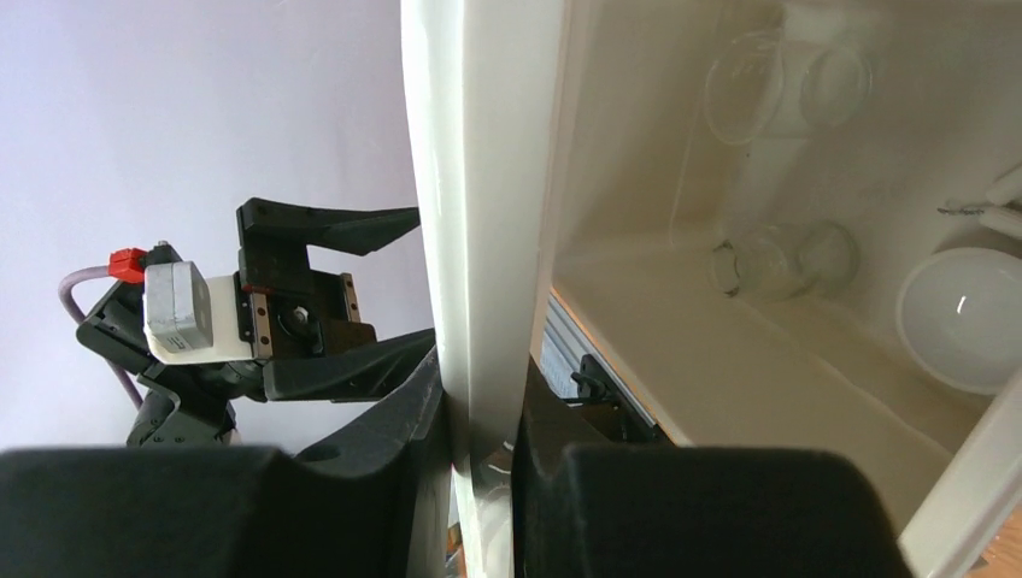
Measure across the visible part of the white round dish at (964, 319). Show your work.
Real span ≈ 6.9 cm
Opposite edges: (958, 248), (958, 389)
Apparent span = 389 − 248 = 141 px
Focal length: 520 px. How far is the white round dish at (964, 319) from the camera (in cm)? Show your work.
Depth = focal length × real span ÷ apparent span = 520 × 6.9 ÷ 141 = 25.4 cm
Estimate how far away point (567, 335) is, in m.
0.731
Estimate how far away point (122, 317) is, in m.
0.352
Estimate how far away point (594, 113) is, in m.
0.339
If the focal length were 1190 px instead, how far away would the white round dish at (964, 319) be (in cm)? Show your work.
Depth = focal length × real span ÷ apparent span = 1190 × 6.9 ÷ 141 = 58.2 cm
